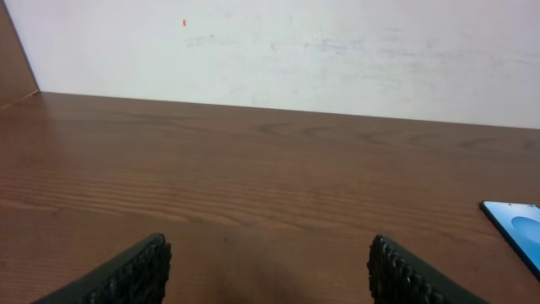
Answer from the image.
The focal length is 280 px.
distance from camera to the spot at [86, 25] (centimetres): 52.2
distance from camera to the spot at [128, 127] (centimetres): 49.0
distance from camera to the spot at [176, 202] (centimetres): 33.8
distance from camera to the spot at [55, 35] (centimetres): 53.4
distance from camera to the spot at [102, 129] (centimetres): 47.8
